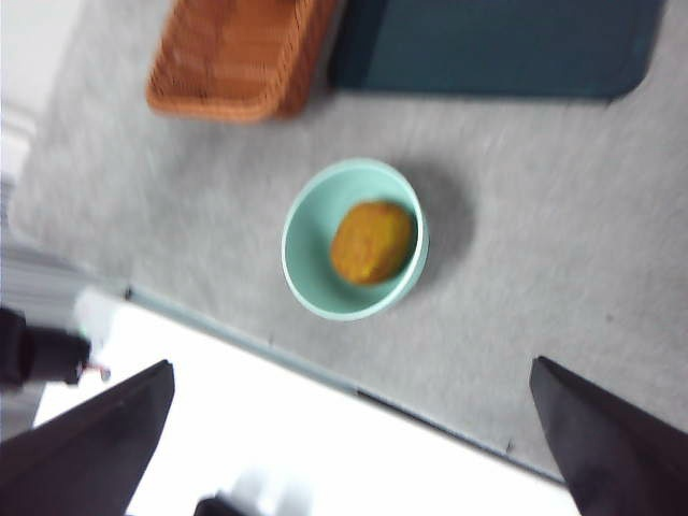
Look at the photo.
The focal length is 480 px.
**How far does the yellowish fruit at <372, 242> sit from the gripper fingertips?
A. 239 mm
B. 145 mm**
A

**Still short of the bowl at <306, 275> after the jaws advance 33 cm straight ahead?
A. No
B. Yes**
A

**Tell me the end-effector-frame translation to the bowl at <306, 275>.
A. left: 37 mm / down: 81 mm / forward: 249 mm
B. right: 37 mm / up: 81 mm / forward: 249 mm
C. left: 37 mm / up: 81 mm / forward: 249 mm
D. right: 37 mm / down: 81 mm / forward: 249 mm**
A

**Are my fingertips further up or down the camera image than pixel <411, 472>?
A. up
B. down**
A

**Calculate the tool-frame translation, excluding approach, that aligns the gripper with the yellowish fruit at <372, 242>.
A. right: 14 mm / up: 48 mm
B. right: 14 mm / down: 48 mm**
B

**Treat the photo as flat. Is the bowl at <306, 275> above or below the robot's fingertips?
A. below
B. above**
B

